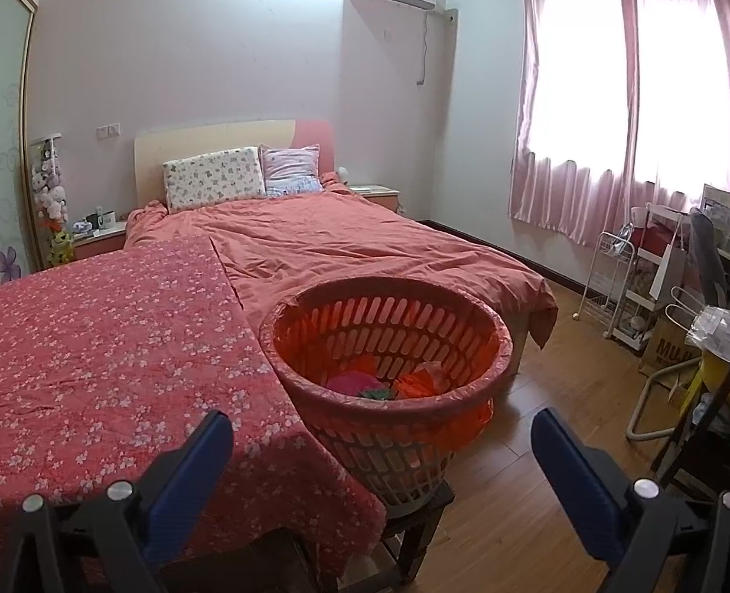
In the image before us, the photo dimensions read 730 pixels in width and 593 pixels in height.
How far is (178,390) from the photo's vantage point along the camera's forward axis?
270 mm

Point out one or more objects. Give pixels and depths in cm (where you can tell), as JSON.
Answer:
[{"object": "dark wooden stool", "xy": [416, 525]}, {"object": "basket", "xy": [386, 342], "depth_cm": 55.1}]

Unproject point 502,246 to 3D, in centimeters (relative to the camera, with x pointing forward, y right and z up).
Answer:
(280.5, 112.1, 42.0)

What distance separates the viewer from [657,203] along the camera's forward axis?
1571mm

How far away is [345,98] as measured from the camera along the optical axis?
8.657 feet

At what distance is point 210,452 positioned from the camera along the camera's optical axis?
9.1cm

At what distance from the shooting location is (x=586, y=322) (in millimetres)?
1884

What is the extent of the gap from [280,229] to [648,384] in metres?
1.924

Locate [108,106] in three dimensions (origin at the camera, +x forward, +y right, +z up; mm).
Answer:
(1761, -1756, 1315)

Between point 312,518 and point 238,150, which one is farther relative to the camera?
point 238,150

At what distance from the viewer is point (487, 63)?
2.482 metres

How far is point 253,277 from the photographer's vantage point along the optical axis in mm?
1133

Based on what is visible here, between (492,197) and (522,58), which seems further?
(492,197)

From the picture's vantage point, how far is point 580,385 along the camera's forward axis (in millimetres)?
1369

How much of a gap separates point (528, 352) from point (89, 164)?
2951 mm

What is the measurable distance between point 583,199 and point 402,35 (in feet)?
6.897

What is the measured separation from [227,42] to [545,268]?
9.494ft

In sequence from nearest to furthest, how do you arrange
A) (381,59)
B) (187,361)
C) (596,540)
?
1. (596,540)
2. (187,361)
3. (381,59)
